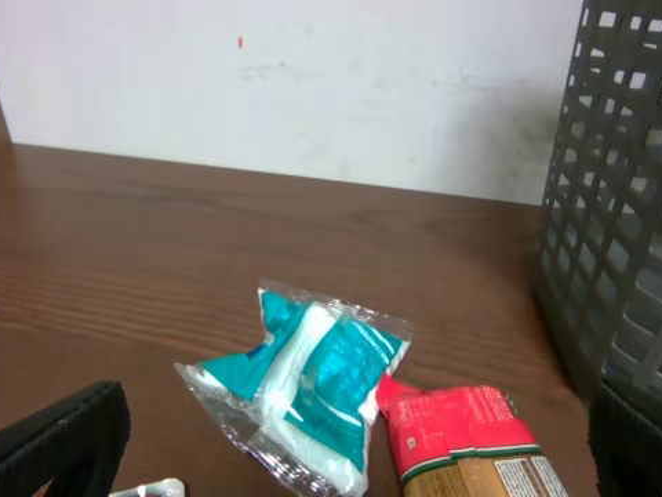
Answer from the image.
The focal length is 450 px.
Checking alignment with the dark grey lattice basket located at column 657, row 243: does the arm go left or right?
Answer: right
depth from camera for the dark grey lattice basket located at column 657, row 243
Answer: roughly 23.5 centimetres
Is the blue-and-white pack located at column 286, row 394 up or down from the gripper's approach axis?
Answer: down
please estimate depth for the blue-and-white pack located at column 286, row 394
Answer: roughly 22.9 centimetres
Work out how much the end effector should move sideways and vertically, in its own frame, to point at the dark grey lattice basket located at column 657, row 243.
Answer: right: 16.8 centimetres, then down: 2.9 centimetres
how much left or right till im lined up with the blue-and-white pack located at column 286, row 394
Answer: left: 2.7 centimetres
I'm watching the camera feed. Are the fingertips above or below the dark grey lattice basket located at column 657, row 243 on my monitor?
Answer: below
